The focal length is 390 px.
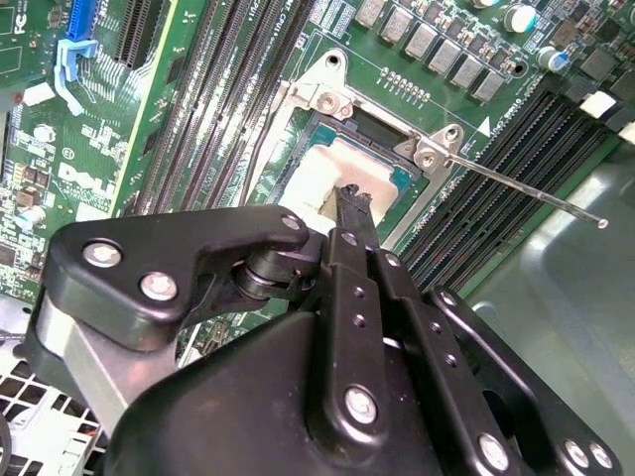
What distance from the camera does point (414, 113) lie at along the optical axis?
0.156m

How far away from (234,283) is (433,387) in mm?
59

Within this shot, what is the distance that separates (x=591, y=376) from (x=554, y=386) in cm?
1.4

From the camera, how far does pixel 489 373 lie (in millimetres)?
102

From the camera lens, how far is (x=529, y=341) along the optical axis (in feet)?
0.538

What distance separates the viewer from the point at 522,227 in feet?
0.597

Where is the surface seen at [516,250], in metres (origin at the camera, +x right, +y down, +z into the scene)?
(0.097, 0.007, 0.190)

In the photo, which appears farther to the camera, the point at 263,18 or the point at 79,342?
the point at 263,18

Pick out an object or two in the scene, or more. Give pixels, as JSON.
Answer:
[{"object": "thin wire locking lever", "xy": [526, 187]}]

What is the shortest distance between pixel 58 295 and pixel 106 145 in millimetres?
120

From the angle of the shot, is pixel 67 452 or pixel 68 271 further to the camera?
pixel 67 452

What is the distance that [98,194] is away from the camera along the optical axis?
179 mm

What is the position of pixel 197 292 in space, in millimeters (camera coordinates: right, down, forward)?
(-29, 14, 96)

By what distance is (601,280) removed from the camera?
0.152m

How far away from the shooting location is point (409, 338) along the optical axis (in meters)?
0.093

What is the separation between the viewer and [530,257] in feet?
0.603

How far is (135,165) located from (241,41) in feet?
0.197

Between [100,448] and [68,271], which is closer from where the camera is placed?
[68,271]
